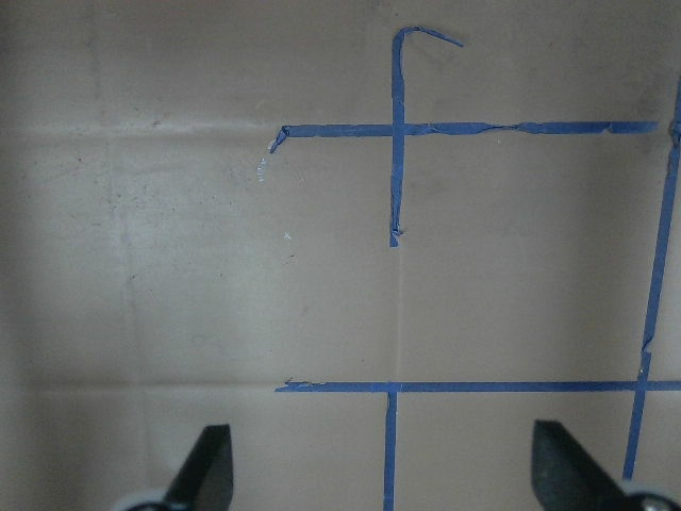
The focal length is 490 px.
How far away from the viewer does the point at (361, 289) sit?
18.0 inches

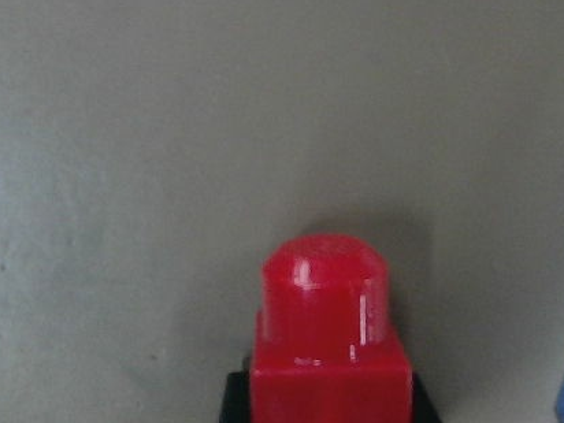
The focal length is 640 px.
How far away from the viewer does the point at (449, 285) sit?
6.0 inches

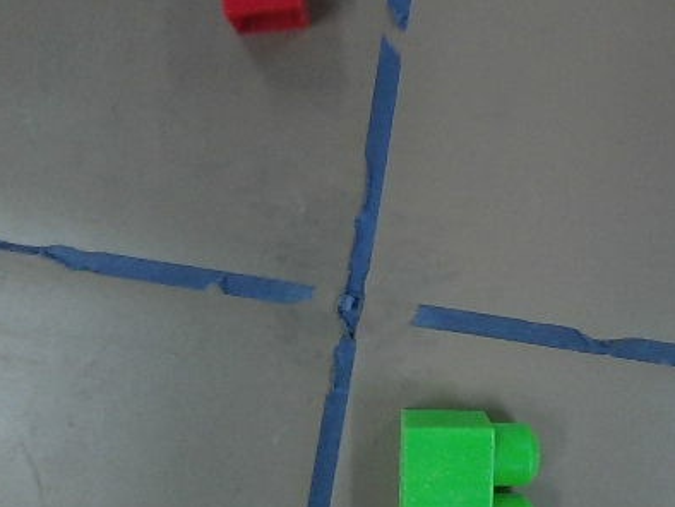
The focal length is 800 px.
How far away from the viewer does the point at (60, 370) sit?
14.2 inches

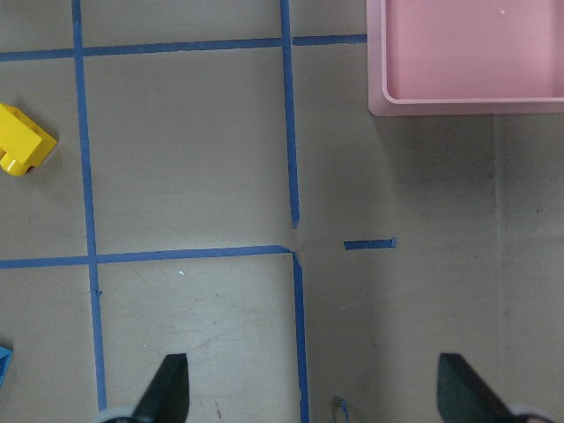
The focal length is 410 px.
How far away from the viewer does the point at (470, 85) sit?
18.6 inches

